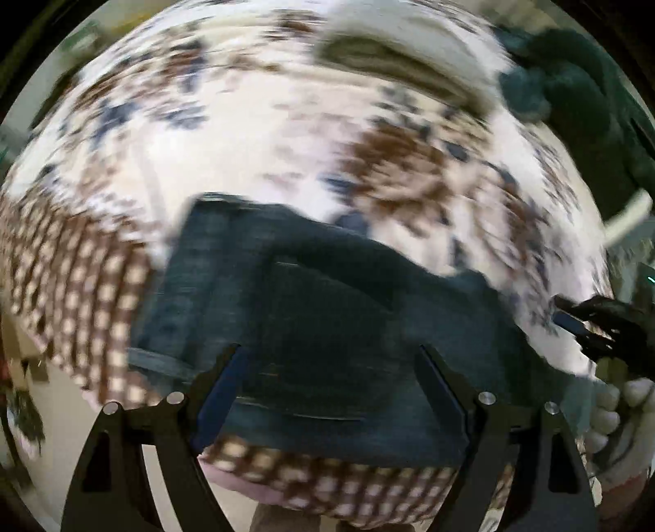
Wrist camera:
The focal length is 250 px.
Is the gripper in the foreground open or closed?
Open
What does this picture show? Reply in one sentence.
A wrist-camera view shows dark gripper jaws over folded dark blue denim on a floral and checked bedspread, with more folded fabric behind and a gloved hand on the right.
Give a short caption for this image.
Gripper above folded denim
From where this photo was taken, how far away is the point at (327, 266)? A rough figure will do.
I'd estimate 19 cm.
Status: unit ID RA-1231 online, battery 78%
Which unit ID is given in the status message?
RA-1231
